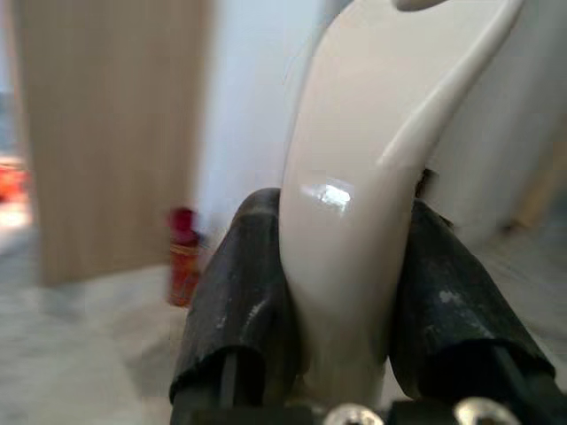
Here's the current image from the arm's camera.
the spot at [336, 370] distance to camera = 64 mm
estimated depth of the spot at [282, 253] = 62 mm
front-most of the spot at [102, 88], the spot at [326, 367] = the spot at [326, 367]
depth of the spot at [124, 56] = 865 mm
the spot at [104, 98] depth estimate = 885 mm
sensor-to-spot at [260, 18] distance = 785 mm
